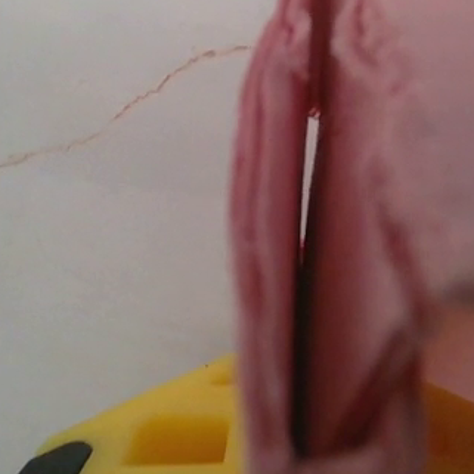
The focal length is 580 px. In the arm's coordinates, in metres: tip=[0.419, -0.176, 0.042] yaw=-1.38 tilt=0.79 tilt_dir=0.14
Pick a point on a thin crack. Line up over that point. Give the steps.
Thin crack: at (211, 53)
Where the gripper would land: (289, 376)
Offset right in the picture ≈ -0.018 m
Offset up in the picture ≈ 0.073 m
Picture right, in the arm's axes = (cos(yaw), sin(yaw)) = (cos(-1.38), sin(-1.38)) = (0.190, -0.982)
Picture up, in the arm's axes = (-sin(yaw), cos(yaw)) = (0.982, 0.190)
Move = offset right · picture right + offset up · picture up = -0.018 · (0.190, -0.982) + 0.073 · (0.982, 0.190) = (0.068, 0.032) m
Goal = tip + move = (0.419, -0.176) + (0.068, 0.032) = (0.487, -0.144) m
Distance to move = √(0.068² + 0.032²) = 0.075 m
Lined up already (within 0.02 m)? 0.075 ≥ 0.02, so no
